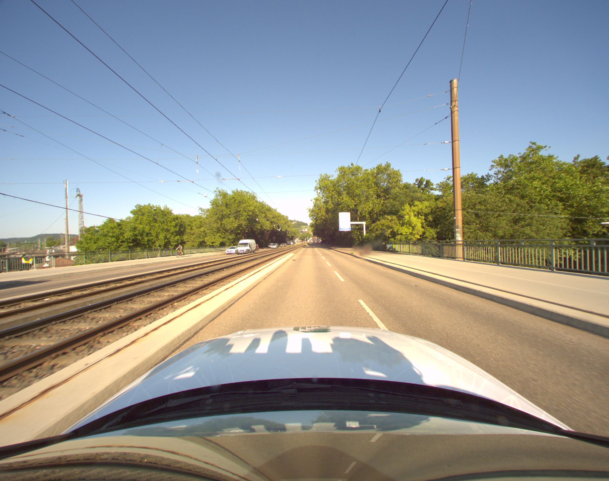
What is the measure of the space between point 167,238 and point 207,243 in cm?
2828

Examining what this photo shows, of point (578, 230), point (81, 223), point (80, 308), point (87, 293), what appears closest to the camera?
point (80, 308)

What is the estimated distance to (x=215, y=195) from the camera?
60.9 metres

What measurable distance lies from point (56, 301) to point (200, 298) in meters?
3.60

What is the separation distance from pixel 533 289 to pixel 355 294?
457cm

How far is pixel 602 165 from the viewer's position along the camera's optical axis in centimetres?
3266

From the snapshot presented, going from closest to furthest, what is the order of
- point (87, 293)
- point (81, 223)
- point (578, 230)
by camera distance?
point (87, 293) < point (578, 230) < point (81, 223)

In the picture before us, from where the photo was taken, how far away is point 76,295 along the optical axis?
723 centimetres

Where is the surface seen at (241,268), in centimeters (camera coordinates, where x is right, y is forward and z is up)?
(-404, 1363, -174)

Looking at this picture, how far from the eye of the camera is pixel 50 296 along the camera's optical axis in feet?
23.0

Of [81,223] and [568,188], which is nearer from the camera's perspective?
[568,188]

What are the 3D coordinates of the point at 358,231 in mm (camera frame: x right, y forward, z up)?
(9271, 42115, 1366)

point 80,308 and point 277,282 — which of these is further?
point 277,282

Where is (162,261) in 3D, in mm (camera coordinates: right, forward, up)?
(-15827, 24672, -2403)

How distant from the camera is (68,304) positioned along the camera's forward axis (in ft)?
17.5

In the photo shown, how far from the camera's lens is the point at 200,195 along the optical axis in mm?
27289

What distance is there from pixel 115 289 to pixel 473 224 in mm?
25075

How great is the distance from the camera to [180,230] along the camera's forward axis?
76716 mm

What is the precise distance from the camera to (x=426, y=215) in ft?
94.2

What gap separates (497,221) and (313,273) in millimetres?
17928

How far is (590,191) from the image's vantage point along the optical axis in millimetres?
21029

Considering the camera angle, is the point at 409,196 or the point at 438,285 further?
the point at 409,196

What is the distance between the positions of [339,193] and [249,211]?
23.6 metres
